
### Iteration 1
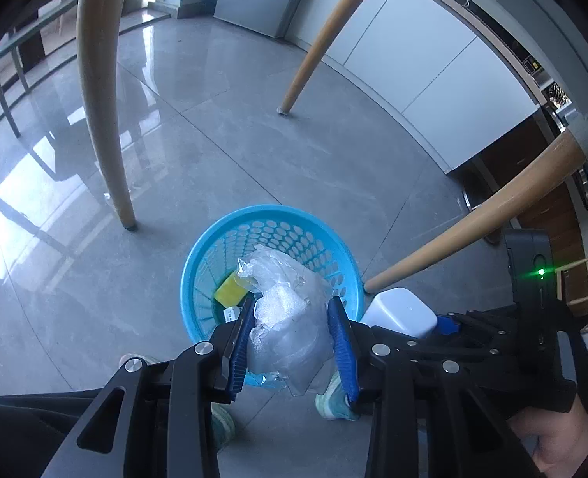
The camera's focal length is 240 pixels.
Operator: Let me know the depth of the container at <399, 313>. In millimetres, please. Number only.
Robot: 173

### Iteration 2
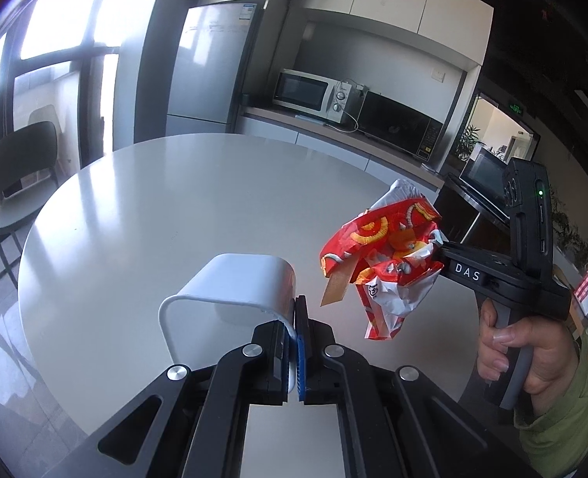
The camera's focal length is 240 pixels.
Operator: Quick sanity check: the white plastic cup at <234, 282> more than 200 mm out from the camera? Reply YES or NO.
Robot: NO
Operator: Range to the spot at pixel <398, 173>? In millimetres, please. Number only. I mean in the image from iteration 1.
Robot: 872
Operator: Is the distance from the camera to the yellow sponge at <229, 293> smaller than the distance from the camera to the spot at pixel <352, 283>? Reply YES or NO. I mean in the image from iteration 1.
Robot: NO

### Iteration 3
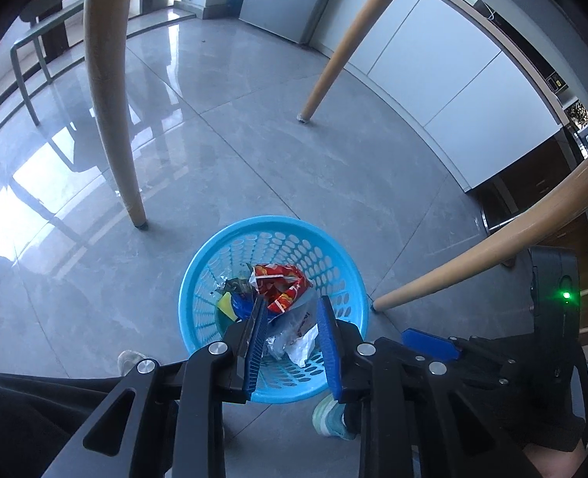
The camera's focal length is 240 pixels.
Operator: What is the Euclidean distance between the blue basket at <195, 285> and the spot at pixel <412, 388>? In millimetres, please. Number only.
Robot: 291
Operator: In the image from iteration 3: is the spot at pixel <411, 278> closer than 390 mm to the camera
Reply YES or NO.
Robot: NO
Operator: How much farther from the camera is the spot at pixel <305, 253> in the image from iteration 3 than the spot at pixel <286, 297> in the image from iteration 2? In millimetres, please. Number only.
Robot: 293
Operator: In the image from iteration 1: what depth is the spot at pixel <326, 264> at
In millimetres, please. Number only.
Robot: 410
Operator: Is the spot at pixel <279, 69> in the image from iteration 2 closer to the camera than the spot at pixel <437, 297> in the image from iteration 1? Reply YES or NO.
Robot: NO
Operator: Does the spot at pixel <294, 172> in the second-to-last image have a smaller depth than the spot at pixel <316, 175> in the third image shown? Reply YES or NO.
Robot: YES
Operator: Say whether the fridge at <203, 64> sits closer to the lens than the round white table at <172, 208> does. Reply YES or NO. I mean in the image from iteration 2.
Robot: NO
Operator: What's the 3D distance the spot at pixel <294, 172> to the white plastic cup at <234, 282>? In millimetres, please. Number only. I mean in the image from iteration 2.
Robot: 422
